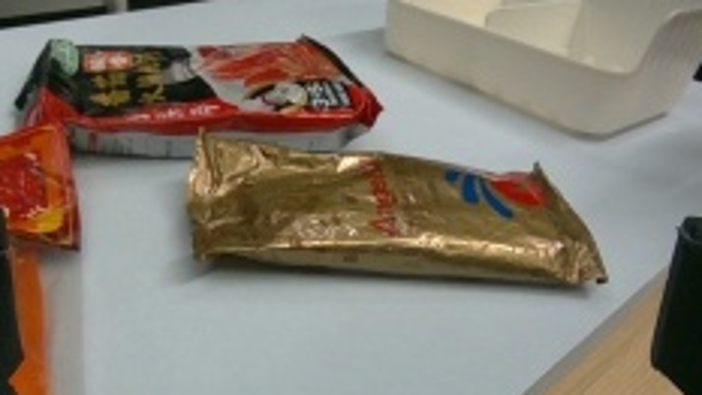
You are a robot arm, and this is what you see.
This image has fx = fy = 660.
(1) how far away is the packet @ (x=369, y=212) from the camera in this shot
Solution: 30 centimeters.
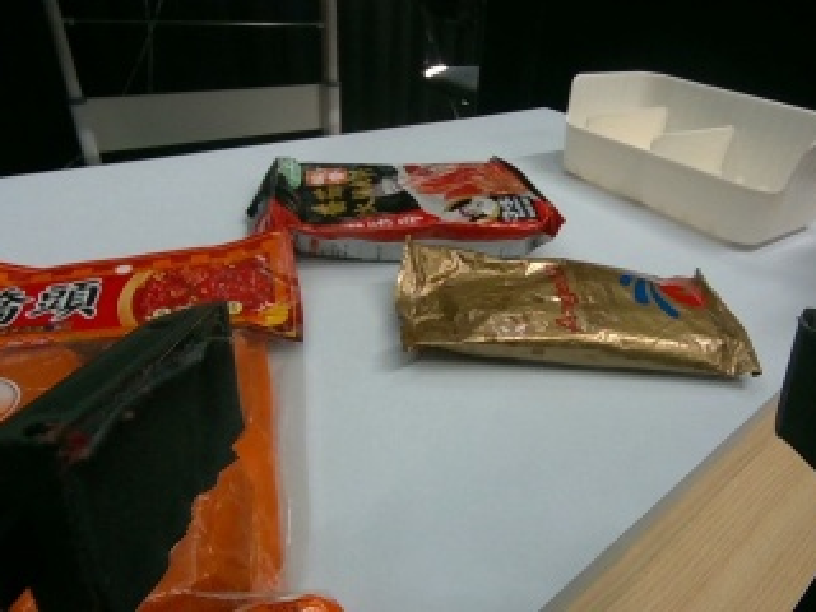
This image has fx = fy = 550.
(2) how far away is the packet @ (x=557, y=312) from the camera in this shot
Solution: 29 centimeters.
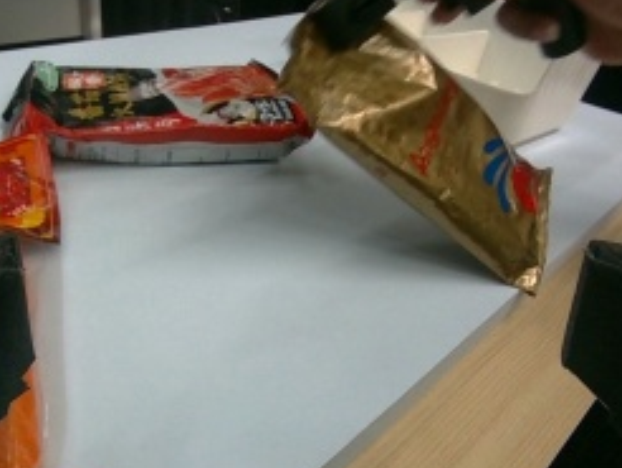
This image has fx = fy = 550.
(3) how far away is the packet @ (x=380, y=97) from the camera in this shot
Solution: 27 centimeters.
